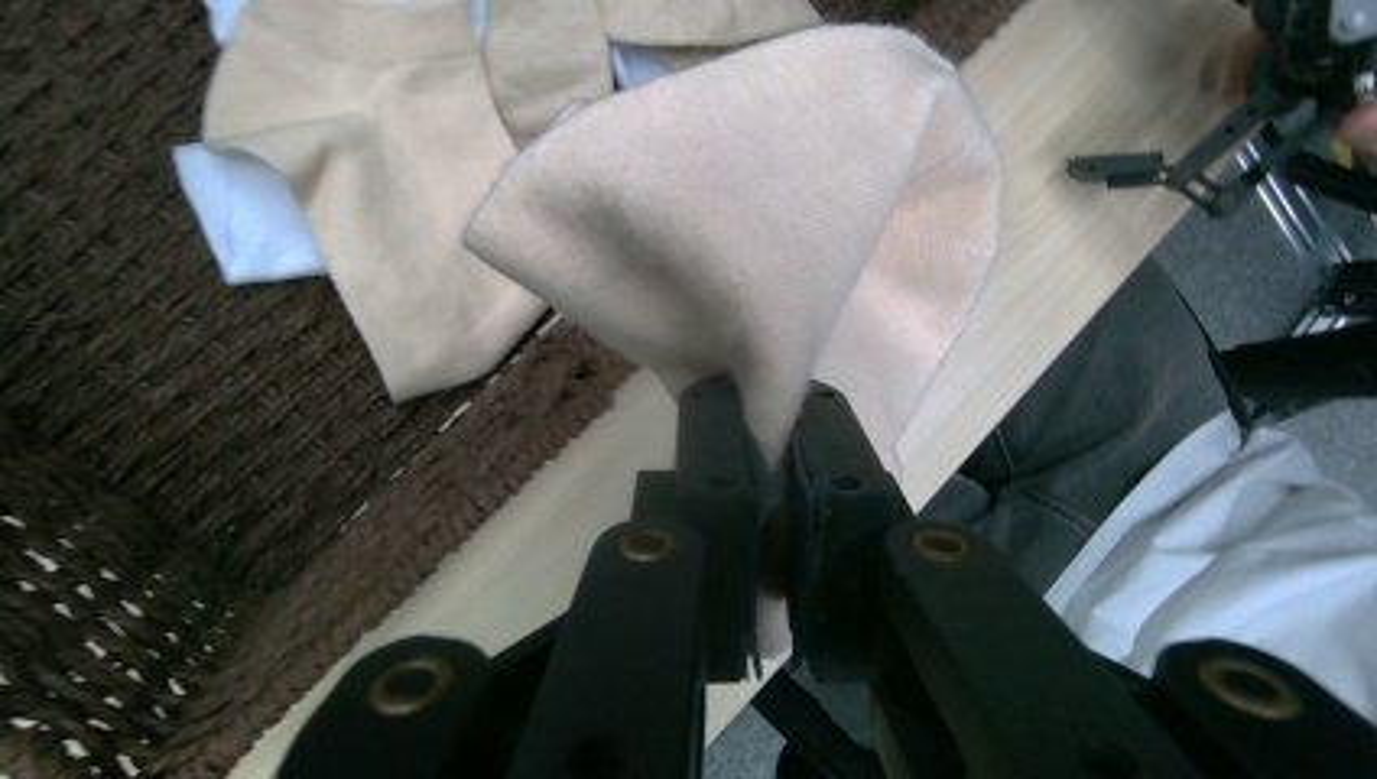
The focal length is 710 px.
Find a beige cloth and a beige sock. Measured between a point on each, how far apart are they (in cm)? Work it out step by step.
Beige cloth: at (742, 219), depth ≈ 9.4 cm
Beige sock: at (547, 60), depth ≈ 25.4 cm
Gap in the image plane ≈ 11.3 cm
Depth gap = 25.4 - 9.4 = 16.0 cm
Distance = √(gap in the image plane² + depth gap²) = √(11.3² + 16.0²) = 19.6 cm
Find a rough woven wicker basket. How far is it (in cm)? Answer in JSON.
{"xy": [222, 478], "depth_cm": 25.5}
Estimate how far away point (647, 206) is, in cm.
9.2
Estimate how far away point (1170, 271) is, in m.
1.269
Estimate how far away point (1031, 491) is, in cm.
48.9
